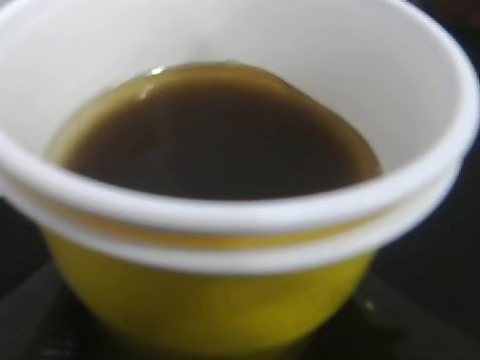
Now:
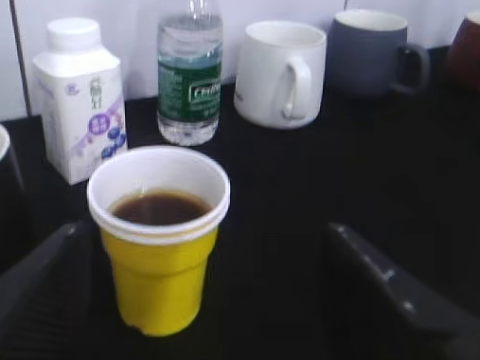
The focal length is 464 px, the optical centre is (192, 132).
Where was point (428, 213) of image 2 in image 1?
[453, 229]
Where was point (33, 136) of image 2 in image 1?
out of view
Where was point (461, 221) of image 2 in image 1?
out of view
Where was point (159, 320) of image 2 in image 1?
out of view
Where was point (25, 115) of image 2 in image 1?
out of view
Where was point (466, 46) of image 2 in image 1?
out of view
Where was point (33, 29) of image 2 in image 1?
out of view
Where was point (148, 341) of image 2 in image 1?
out of view
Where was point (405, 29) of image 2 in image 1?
out of view
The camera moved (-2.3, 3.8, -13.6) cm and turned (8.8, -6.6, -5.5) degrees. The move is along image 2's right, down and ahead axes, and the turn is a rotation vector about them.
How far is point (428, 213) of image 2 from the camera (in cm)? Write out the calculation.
In image 1: (453, 229)
Lens distortion: small
Corrected for the turn = (453, 229) rotated by (-8.8, 6.6, 5.5) degrees = (529, 349)
Shift in y = 349 - 213 = 136 px
Pixels from centre = 349 - 132 = 217 px
Depth = (focal length * move down - pixels from centre * move ahead) / shift = (464 * 3.8 - 217 * (-13.6)) / 136 = (1763.2 - (-2951.2)) / 136 = 4714.4 / 136 = 34.7 cm
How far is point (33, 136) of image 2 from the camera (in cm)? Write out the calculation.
In image 1: out of view, so can't triangulate
Depth by eye: about 43.7 cm
